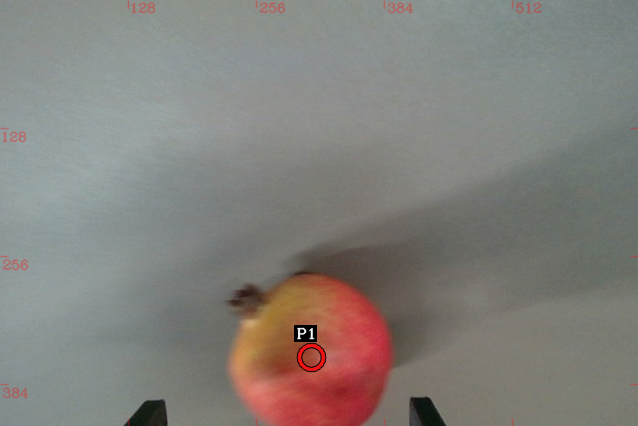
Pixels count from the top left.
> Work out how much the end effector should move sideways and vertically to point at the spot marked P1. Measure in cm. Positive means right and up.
[+0.9, +1.9]
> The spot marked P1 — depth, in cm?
16.5
